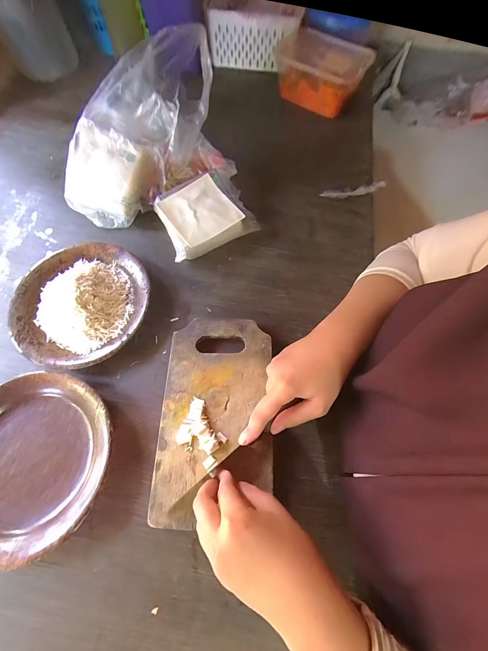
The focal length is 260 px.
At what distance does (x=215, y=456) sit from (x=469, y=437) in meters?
0.231

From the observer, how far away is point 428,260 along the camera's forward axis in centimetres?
31.2

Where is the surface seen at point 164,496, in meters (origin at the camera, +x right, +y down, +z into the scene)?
(-0.086, 0.185, 0.281)

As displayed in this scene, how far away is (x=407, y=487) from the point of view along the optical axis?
8.23 inches

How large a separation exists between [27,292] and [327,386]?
0.418 m

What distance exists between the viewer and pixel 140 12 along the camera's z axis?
543 millimetres

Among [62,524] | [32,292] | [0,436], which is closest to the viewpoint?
[62,524]

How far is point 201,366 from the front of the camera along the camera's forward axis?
331mm

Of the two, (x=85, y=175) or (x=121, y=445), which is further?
(x=85, y=175)

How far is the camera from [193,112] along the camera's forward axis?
1.290 ft

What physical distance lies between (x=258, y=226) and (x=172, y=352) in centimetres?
23.5

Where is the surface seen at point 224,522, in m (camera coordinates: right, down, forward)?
(-0.015, 0.156, 0.206)

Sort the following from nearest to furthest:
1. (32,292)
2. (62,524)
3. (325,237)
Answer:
(62,524) < (32,292) < (325,237)

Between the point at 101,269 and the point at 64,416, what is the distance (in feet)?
0.668

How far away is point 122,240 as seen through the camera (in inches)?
16.77

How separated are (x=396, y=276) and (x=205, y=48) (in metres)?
0.432

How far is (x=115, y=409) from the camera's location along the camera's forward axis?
0.331m

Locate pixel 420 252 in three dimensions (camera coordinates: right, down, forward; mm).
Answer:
(220, -90, 324)

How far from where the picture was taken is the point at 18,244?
1.402ft

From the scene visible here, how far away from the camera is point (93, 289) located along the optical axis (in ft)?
1.148

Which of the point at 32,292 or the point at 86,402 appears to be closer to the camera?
the point at 86,402

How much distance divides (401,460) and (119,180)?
497mm

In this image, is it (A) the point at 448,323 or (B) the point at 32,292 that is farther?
(B) the point at 32,292
